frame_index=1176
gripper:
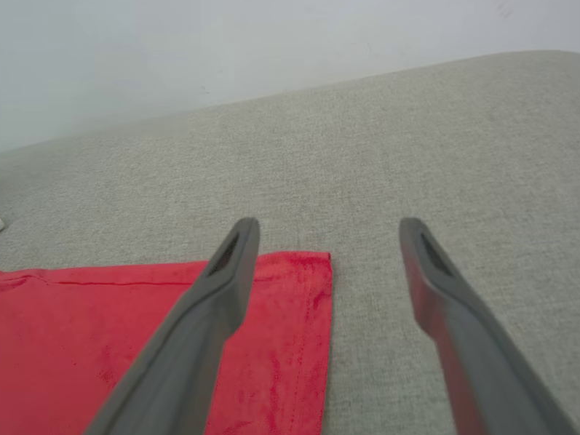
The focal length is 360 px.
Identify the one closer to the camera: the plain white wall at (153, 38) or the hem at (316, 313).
The hem is the nearer one.
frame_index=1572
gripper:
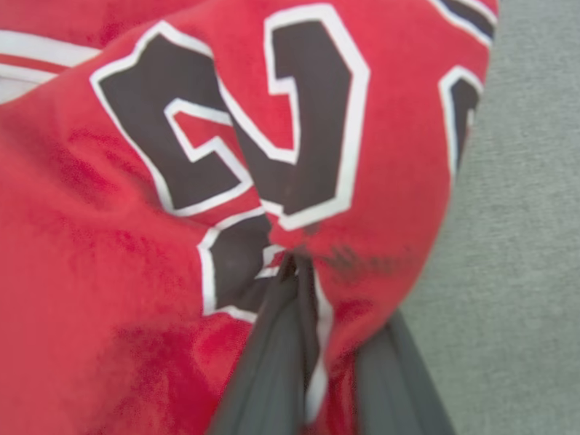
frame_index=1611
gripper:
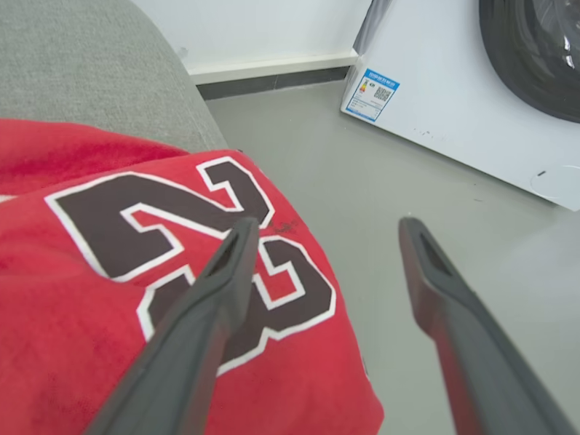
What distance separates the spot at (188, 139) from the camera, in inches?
Around 8.5 inches.
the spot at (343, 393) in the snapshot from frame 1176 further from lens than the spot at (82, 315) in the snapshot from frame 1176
no
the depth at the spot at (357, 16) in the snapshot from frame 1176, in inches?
I'd say 20.0 inches.
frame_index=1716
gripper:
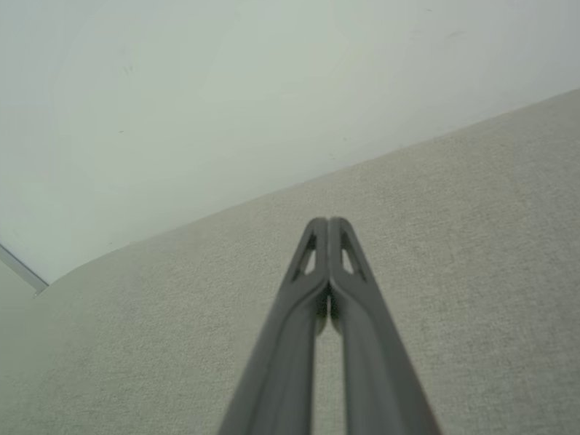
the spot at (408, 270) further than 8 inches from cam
yes
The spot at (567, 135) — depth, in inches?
Close to 12.3 inches.
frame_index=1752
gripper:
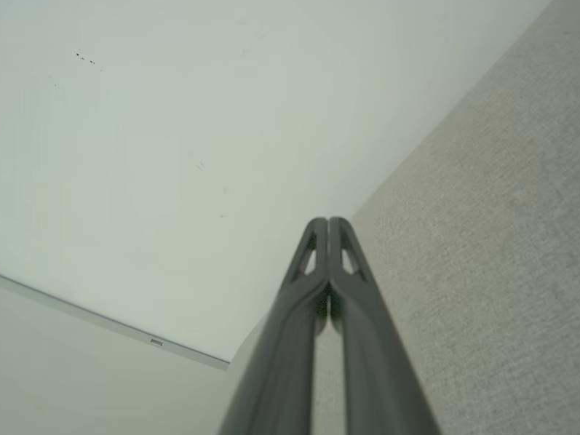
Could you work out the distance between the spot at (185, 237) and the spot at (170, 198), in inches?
~4.5 inches
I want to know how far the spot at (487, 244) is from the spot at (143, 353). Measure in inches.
Around 46.6 inches, point to point.
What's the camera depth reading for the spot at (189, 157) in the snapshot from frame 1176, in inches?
12.9 inches.
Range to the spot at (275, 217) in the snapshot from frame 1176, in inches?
9.6 inches.
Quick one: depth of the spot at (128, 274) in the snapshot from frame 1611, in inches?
Roughly 5.1 inches from the viewpoint.
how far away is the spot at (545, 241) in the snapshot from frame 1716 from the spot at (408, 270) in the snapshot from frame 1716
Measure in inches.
About 4.0 inches apart.
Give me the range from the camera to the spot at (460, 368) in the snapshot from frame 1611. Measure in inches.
It's 2.5 inches away.
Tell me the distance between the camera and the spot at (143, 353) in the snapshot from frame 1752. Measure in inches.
Roughly 46.2 inches from the viewpoint.
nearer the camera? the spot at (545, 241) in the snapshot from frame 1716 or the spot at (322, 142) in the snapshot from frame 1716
The spot at (545, 241) in the snapshot from frame 1716, I think.
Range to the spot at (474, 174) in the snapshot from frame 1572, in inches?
Around 5.3 inches.
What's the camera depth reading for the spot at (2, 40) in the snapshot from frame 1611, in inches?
7.9 inches, roughly.
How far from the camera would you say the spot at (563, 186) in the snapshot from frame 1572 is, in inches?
About 5.2 inches.
